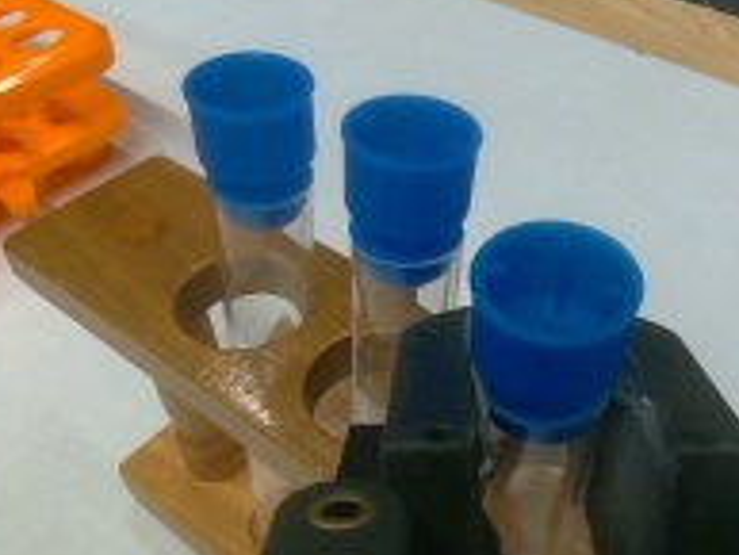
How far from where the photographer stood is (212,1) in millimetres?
415

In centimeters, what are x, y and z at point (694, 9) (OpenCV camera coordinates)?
(16.9, -13.8, 42.6)

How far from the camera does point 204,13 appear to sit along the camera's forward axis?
407mm

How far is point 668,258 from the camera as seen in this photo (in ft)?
0.853

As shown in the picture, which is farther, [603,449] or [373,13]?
[373,13]

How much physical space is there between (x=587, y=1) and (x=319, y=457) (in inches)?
15.75

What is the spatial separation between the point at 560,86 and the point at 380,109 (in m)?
0.276

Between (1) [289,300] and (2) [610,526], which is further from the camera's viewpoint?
(1) [289,300]

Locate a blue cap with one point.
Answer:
[557, 323]

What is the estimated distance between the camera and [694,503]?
2.72 inches

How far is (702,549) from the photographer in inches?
2.75

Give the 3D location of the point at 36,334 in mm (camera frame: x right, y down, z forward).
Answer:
(-99, 18, 258)

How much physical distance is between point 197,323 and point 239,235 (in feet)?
0.087

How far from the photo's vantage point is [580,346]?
7.1 cm

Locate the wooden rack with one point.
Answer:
(116, 266)

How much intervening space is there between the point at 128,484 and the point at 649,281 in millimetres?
161

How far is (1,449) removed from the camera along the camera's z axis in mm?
228

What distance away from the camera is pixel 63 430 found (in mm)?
230
